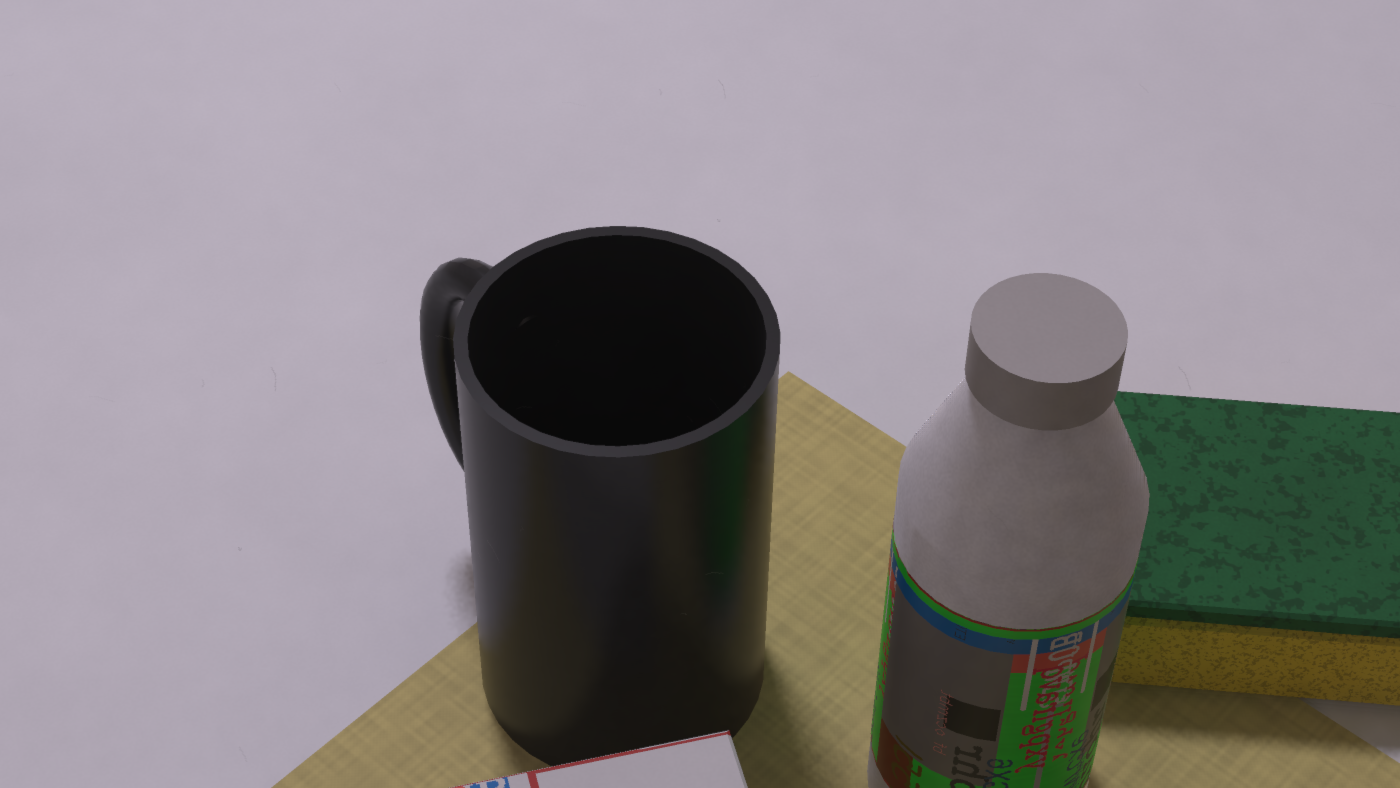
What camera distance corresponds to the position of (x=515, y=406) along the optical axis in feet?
1.835

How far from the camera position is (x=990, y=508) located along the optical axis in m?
0.477

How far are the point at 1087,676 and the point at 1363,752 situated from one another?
0.349 ft

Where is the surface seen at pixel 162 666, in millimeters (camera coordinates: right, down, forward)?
(-131, 66, 594)

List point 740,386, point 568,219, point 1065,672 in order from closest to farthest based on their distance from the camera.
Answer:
1. point 1065,672
2. point 740,386
3. point 568,219

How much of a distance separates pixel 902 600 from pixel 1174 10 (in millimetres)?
336

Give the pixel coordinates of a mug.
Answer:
[611,534]

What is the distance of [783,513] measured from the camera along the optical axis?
2.069 ft

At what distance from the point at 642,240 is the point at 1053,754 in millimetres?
143

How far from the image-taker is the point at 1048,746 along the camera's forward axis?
0.524m

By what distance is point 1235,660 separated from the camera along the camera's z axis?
58.1 cm

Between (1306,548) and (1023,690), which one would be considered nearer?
(1023,690)

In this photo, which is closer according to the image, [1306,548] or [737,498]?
[737,498]

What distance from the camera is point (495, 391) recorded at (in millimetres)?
547

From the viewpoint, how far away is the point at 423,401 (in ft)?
2.155

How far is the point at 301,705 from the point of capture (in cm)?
58.7

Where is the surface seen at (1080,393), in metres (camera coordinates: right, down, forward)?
(0.072, 0.000, 0.459)

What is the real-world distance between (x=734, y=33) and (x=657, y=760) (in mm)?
330
